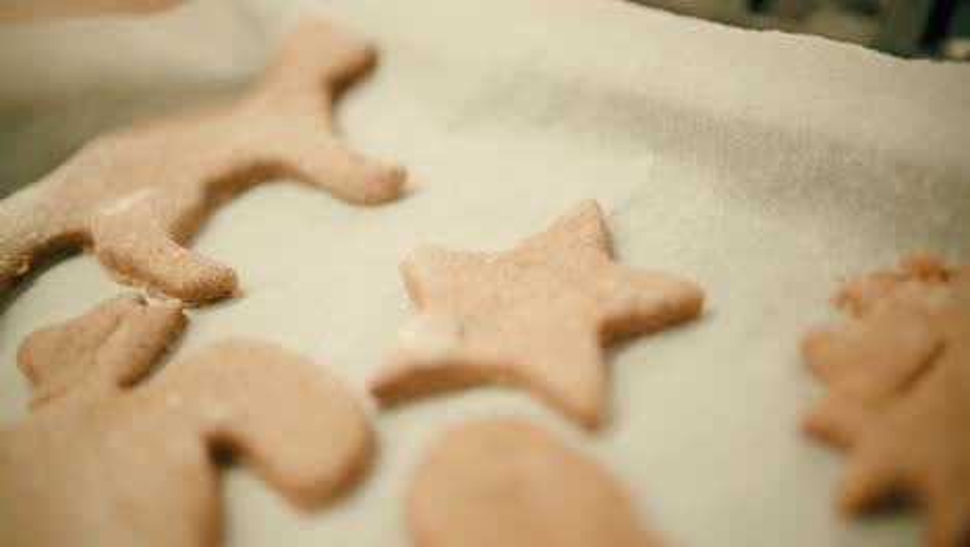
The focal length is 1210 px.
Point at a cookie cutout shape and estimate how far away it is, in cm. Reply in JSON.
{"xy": [529, 318], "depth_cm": 21.6}
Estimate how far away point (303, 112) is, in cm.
28.2
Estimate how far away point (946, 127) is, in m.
0.227
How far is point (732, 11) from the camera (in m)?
0.266
